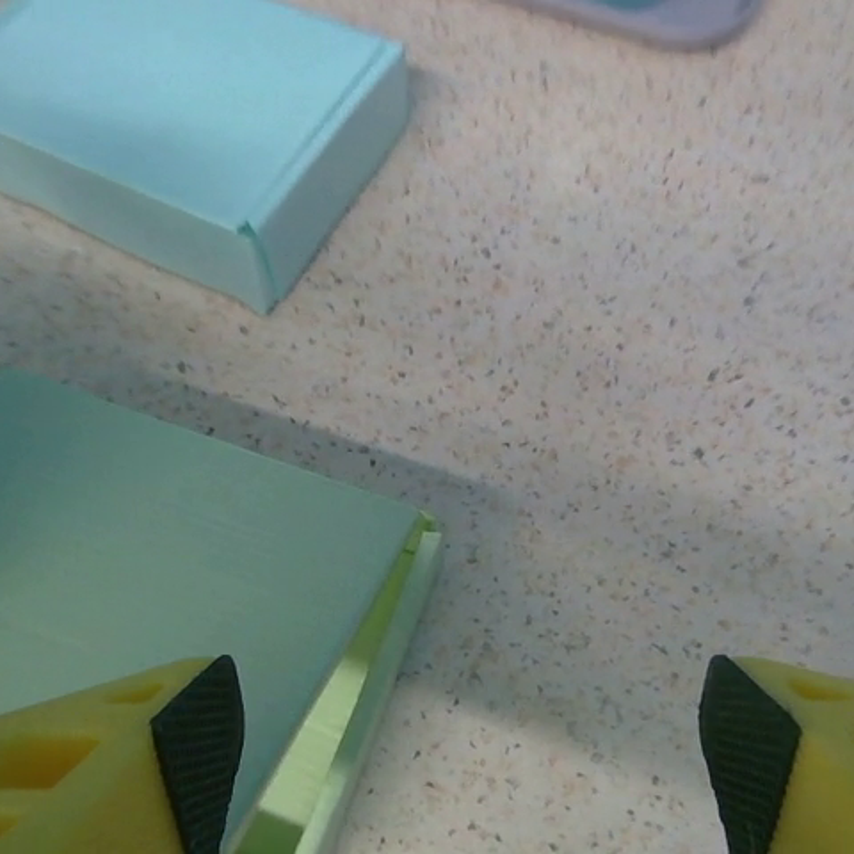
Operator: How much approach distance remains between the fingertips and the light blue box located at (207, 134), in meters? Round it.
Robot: 0.20 meters
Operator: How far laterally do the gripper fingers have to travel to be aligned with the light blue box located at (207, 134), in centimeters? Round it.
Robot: left: 9 centimeters
